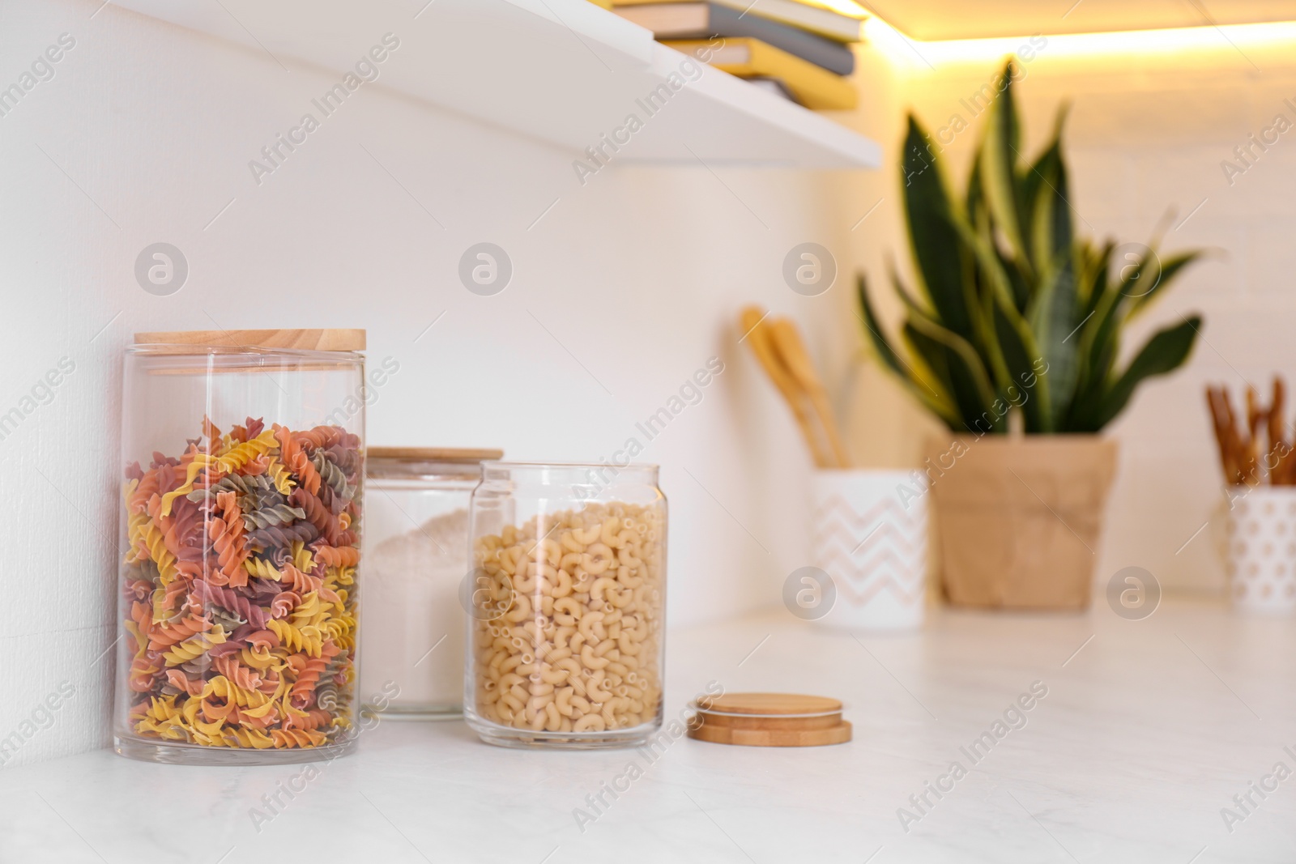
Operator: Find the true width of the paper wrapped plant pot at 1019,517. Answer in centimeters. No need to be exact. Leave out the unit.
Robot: 17
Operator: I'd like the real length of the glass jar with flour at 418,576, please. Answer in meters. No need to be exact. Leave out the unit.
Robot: 0.13
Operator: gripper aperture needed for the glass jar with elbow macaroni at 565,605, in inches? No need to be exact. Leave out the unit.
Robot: 4
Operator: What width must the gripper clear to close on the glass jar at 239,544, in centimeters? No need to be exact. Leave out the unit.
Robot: 10
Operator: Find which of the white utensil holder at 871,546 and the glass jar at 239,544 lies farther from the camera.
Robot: white utensil holder
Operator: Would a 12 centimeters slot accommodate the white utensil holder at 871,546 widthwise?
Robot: Yes.
